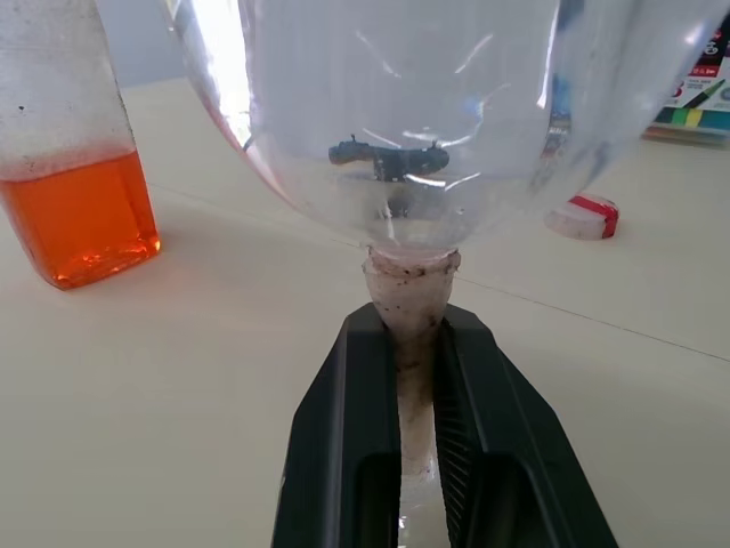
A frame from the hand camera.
What's the distance to the surface at (x=706, y=121) from the camera position? (in centimeters)
Answer:
36.8 cm.
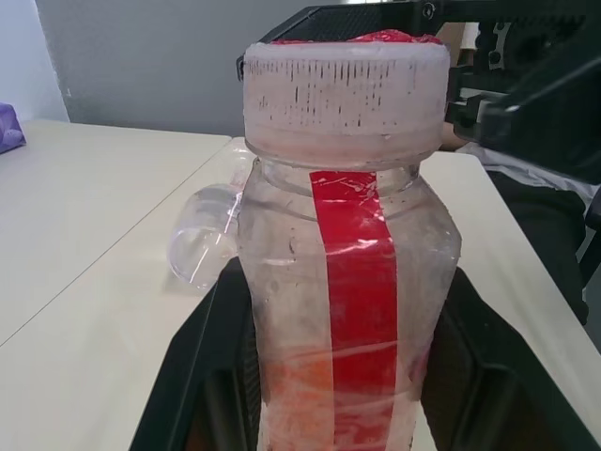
What's the distance to the red label strip near (x=362, y=282) from the camera position? (in centimeters)
Answer:
5.9 cm.
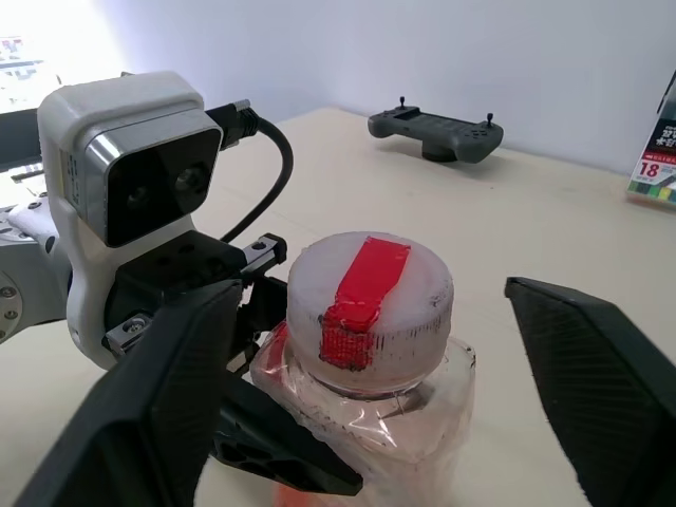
What's the distance to the red-and-white cap near (x=370, y=290) from the camera position? (in centimeters)
Answer:
8.9 cm.
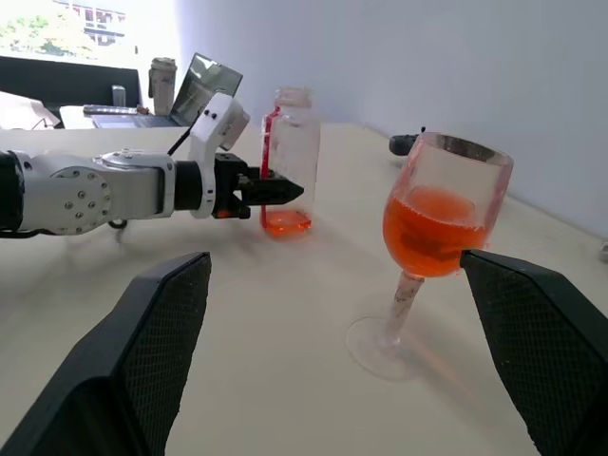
What's the distance to the drink near (x=285, y=221) from the camera position? (in centimeters)
Answer:
42.8 cm.
